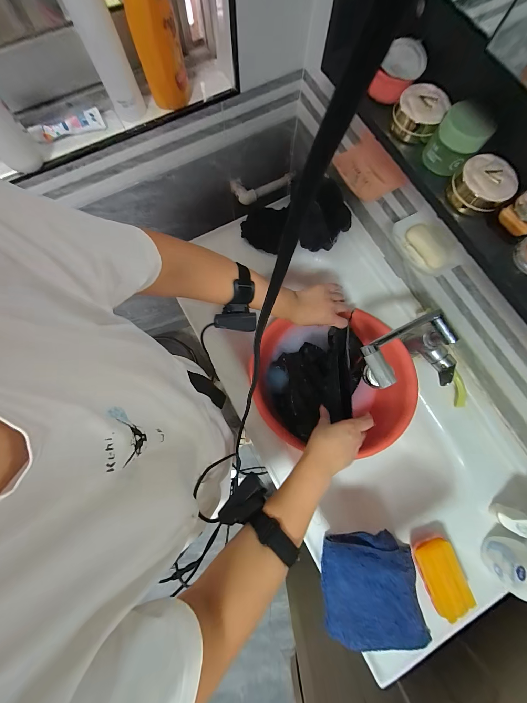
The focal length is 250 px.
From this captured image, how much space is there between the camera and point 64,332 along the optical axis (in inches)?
7.82

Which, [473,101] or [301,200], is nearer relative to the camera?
[473,101]

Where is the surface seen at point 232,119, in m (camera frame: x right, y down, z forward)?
(-0.080, -0.594, 0.637)

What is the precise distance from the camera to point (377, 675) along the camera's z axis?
46.4cm

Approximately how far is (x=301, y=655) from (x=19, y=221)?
1.115 m

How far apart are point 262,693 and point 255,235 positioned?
1.920m

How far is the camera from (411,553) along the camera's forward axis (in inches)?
19.63

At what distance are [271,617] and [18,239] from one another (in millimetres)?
1690

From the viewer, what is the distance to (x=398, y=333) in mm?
411

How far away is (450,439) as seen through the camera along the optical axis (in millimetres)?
575

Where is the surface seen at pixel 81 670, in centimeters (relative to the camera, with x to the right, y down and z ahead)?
(-11.0, 19.3, 15.1)

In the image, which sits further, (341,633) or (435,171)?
(341,633)

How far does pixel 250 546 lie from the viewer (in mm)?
304

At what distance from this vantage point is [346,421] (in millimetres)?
408

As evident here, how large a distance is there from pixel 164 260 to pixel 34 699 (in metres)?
0.367

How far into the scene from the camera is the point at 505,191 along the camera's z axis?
32.2 centimetres

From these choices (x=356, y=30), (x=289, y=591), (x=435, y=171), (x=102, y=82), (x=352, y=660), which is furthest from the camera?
(x=289, y=591)

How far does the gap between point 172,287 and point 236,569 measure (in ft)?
1.197

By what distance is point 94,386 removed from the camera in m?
0.236

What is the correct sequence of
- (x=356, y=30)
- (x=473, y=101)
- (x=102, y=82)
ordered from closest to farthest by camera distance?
(x=473, y=101)
(x=356, y=30)
(x=102, y=82)

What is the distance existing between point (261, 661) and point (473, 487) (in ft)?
4.581

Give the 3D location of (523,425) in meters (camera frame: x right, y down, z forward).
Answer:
(0.530, 0.150, 0.507)

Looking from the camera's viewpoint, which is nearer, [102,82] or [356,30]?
[356,30]
